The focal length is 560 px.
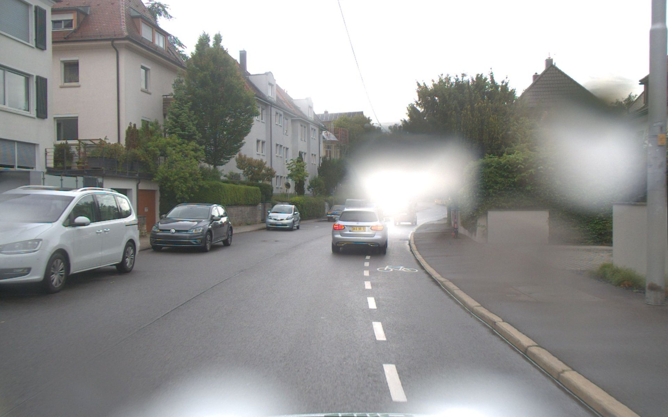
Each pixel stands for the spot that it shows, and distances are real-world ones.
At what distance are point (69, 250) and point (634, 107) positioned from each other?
3240 cm

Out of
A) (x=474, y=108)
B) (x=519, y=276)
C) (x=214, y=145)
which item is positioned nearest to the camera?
(x=519, y=276)

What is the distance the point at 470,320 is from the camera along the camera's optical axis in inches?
301

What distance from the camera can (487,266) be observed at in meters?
13.3

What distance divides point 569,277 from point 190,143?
24.9 m

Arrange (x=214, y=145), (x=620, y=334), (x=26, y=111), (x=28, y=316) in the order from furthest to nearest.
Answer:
(x=214, y=145), (x=26, y=111), (x=28, y=316), (x=620, y=334)

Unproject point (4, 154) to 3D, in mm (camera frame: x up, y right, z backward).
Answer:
(1943, -13472, -22578)

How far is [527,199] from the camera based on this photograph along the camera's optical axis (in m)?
21.4

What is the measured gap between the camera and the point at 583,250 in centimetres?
1727

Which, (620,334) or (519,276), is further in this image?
(519,276)

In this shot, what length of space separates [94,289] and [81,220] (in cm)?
125

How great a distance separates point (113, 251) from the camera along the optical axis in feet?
36.5

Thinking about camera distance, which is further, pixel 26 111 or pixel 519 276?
pixel 26 111

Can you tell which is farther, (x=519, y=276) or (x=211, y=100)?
(x=211, y=100)

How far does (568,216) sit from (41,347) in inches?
770

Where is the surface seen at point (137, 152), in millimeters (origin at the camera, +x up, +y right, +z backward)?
(2476, -9887, -27501)

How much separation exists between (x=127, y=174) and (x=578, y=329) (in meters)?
24.2

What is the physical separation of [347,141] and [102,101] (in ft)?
163

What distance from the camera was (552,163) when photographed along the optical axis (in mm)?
21299

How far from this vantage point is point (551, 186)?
21283 mm

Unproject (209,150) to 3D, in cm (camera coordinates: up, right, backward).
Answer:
(320, -801, -3470)

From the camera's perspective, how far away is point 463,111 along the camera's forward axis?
29.9m

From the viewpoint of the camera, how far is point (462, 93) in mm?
32691
